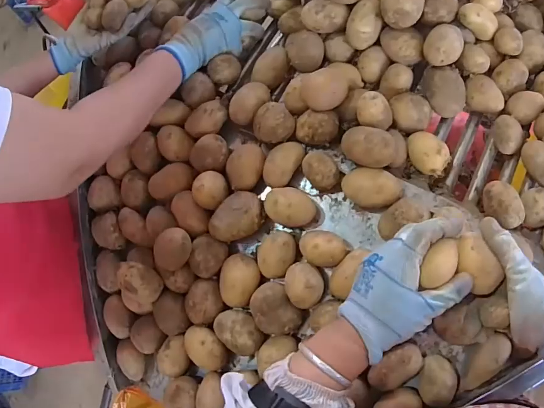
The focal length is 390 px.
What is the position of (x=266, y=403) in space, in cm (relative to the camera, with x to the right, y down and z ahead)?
(-1.3, 16.3, 29.3)

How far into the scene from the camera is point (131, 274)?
46.1 cm

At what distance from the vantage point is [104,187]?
54.2cm

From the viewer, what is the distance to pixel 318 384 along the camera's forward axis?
0.954 feet

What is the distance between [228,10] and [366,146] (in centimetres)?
29.2

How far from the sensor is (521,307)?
0.27 metres

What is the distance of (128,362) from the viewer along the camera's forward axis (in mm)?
495

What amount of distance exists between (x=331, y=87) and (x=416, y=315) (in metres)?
0.28

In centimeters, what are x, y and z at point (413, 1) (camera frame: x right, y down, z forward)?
(15.6, -25.7, 41.0)

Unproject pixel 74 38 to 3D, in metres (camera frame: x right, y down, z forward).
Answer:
(-0.324, -0.252, 0.505)

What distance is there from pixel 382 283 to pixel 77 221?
44.1cm

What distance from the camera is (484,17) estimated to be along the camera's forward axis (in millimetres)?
417

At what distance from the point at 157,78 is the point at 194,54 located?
9.2 cm

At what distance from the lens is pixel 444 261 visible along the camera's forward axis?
30.0 cm

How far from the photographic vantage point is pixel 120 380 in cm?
48.4

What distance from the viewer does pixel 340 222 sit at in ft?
1.59
